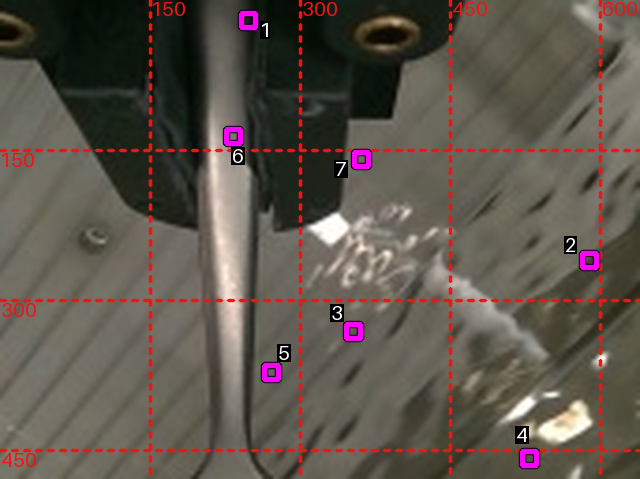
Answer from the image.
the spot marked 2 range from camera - 6.4 inches
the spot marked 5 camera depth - 9.2 inches
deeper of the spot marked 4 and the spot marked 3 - The spot marked 3
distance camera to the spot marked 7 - 8.2 inches
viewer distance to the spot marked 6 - 3.7 inches
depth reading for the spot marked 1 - 3.4 inches
